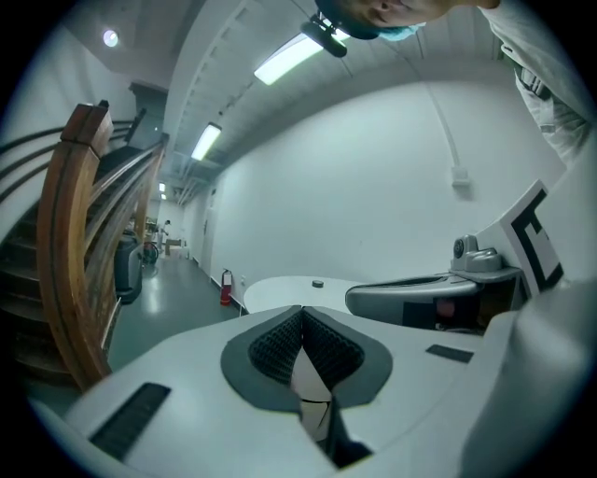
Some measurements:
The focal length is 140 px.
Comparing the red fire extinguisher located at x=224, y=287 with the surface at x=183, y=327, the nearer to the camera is the surface at x=183, y=327.
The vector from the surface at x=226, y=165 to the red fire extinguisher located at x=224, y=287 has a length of 2.36 metres.
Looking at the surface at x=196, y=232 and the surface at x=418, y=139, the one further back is the surface at x=196, y=232.
